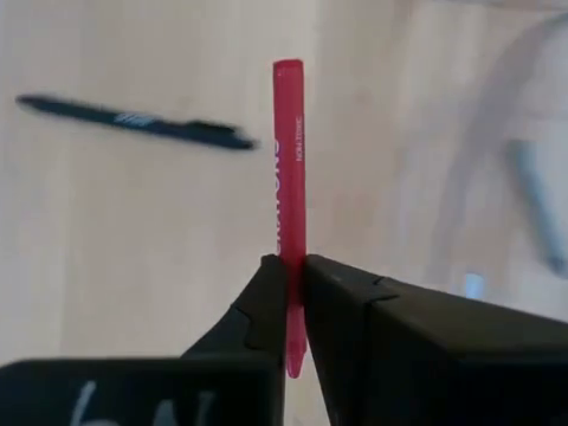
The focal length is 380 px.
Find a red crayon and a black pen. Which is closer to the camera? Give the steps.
Red crayon: at (288, 69), depth ≈ 9.4 cm
Black pen: at (219, 135), depth ≈ 22.9 cm
Depths: 9.4 < 22.9
Closer to the camera: red crayon
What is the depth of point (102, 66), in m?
0.225
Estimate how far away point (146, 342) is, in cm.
24.4
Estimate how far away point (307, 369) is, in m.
0.246
